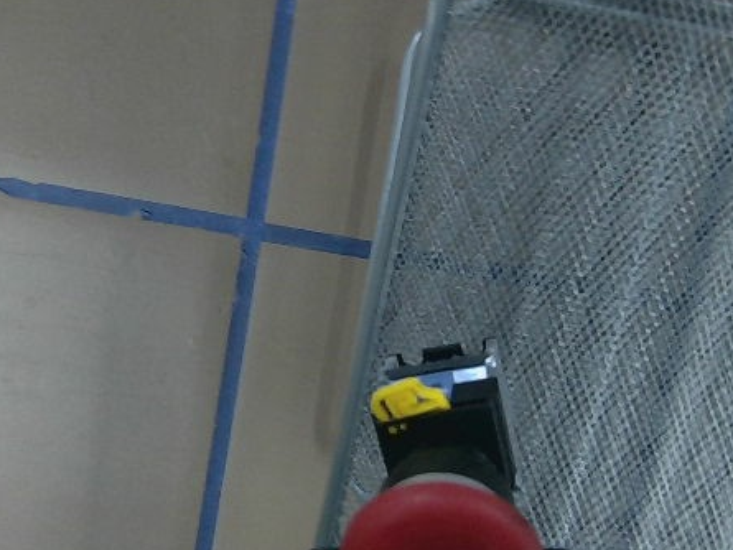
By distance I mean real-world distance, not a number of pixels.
Q: How far from point (157, 338) is point (267, 438)?
A: My estimate is 8.2 cm.
Q: quick q: point (267, 438) under 20 cm from the cam? Answer yes or no.
A: no
Q: Camera-to-point (292, 153) range?
A: 40.2 cm or so.
Q: depth from camera for point (498, 539)
A: Close to 13.6 cm.
Q: Guess how far point (602, 48) is from the lens.
A: Close to 38.7 cm.
Q: Say the depth of point (56, 69).
A: The depth is 39.5 cm.
